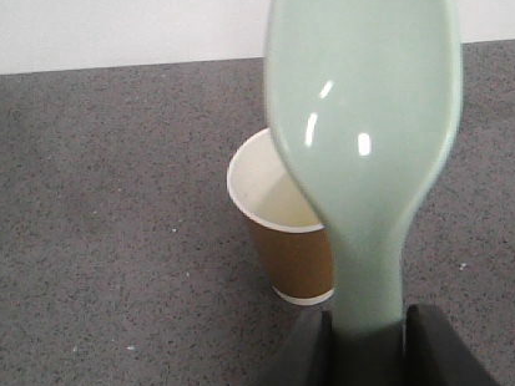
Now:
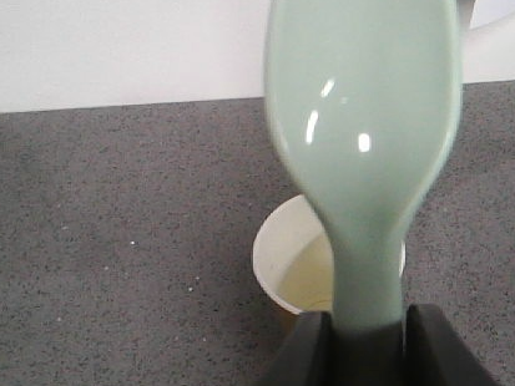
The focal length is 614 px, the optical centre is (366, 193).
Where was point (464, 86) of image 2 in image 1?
hidden
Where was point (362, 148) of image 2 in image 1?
moved
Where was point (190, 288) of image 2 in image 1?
[173, 229]
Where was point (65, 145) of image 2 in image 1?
[54, 102]
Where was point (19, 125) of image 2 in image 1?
[10, 85]
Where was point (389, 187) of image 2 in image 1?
moved
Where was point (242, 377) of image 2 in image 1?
[223, 306]
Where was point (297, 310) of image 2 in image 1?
[268, 227]
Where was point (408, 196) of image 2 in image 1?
moved
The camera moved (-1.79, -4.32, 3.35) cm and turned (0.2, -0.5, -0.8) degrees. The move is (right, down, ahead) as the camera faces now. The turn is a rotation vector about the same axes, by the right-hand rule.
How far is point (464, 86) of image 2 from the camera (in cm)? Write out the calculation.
Same point in image 1: hidden, so can't triangulate
Estimated depth ~ 61.7 cm
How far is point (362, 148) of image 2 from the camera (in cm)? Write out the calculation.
Same point in image 1: it moved, so can't triangulate
Estimated depth ~ 12.3 cm
